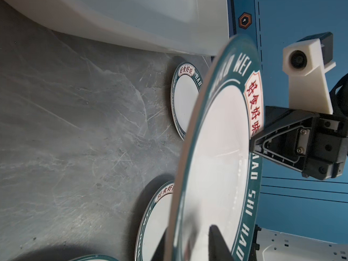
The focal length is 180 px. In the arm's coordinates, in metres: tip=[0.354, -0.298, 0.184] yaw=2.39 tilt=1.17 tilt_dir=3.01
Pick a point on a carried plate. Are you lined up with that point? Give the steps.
Carried plate: at (214, 170)
Spot straight below the gripper: (32, 200)
Offset right in the image ~ 0.031 m
Offset up in the image ~ 0.030 m
Image right, in the arm's axes = (cos(yaw), sin(yaw)) = (cos(2.39), sin(2.39)) = (-0.731, 0.683)
Image up, in the arm's axes = (-sin(yaw), cos(yaw)) = (-0.683, -0.731)
Move = offset right * image right + offset up * image up = 0.031 * (-0.731, 0.683) + 0.030 * (-0.683, -0.731) = (-0.043, -0.001) m
Target = tip + move = (0.354, -0.298) + (-0.043, -0.001) = (0.311, -0.299) m
Distance to move = sqrt((-0.043)**2 + (-0.001)**2) = 0.043 m
Lined up (within 0.02 m)? 0.043 >= 0.02, so no
